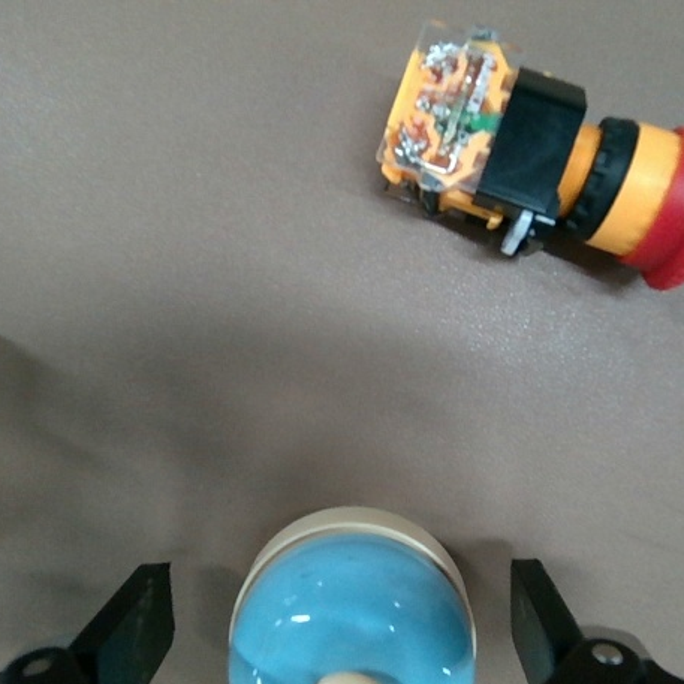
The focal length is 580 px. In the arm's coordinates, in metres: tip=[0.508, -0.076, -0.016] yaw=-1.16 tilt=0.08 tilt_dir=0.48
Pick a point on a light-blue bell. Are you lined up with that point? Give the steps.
Light-blue bell: pixel (353, 636)
Going straight down, the gripper lands at: (340, 572)
Error right in the image ≈ 0.005 m
Error up in the image ≈ 0.002 m
Image right, in the arm's axes = (cos(yaw), sin(yaw)) = (cos(-1.16), sin(-1.16)) = (0.399, -0.917)
Image up, in the arm's axes = (-sin(yaw), cos(yaw)) = (0.917, 0.399)
Move = error right × image right + error up × image up = 0.005 × (0.399, -0.917) + 0.002 × (0.917, 0.399) = (0.004, -0.004) m
Goal = tip + move = (0.508, -0.076) + (0.004, -0.004) = (0.512, -0.080) m
Distance to move = √(0.004² + (-0.004)²) = 0.006 m
Lined up (within 0.02 m)? 0.006 < 0.02, so yes
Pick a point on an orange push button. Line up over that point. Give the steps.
Orange push button: pixel (570, 157)
Going straight down, the gripper lands at: (340, 572)
Error right in the image ≈ 0.054 m
Error up in the image ≈ 0.105 m
Image right, in the arm's axes = (cos(yaw), sin(yaw)) = (cos(-1.16), sin(-1.16)) = (0.399, -0.917)
Image up, in the arm's axes = (-sin(yaw), cos(yaw)) = (0.917, 0.399)
Move = error right × image right + error up × image up = 0.054 × (0.399, -0.917) + 0.105 × (0.917, 0.399) = (0.118, -0.008) m
Goal = tip + move = (0.508, -0.076) + (0.118, -0.008) = (0.626, -0.084) m
Distance to move = √(0.118² + (-0.008)²) = 0.118 m
Lined up before moving (within 0.02 m)? 0.118 ≥ 0.02, so no
